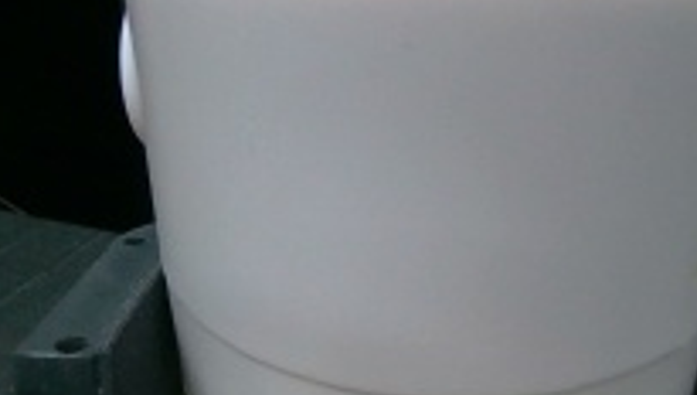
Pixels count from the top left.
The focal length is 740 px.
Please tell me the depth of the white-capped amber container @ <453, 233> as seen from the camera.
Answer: Measured from the camera, the white-capped amber container @ <453, 233> is 0.058 metres away.
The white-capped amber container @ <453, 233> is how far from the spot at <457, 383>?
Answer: As the crow flies, the spot at <457, 383> to the white-capped amber container @ <453, 233> is 0.014 metres.
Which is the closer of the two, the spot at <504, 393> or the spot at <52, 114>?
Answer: Between the spot at <504, 393> and the spot at <52, 114>, the lens is nearest to the spot at <504, 393>.
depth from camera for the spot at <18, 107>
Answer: The photo places the spot at <18, 107> at a depth of 1.277 metres.
